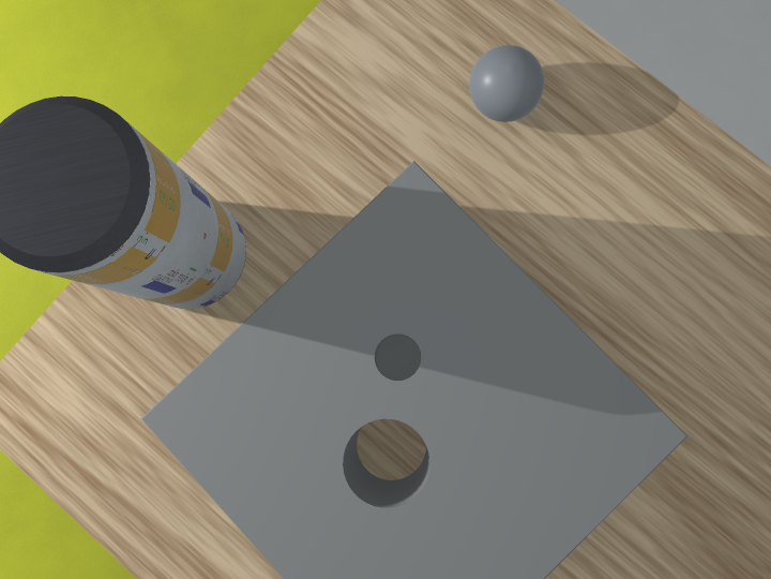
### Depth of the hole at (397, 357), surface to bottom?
15 millimetres

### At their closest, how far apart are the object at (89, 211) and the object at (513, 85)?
121 millimetres

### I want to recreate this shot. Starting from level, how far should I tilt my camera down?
83 deg

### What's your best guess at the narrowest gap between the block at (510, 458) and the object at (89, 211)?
28 millimetres

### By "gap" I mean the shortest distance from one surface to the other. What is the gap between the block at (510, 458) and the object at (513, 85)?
48 millimetres

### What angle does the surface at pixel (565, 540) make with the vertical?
90 deg

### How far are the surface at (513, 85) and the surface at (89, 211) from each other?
187 millimetres

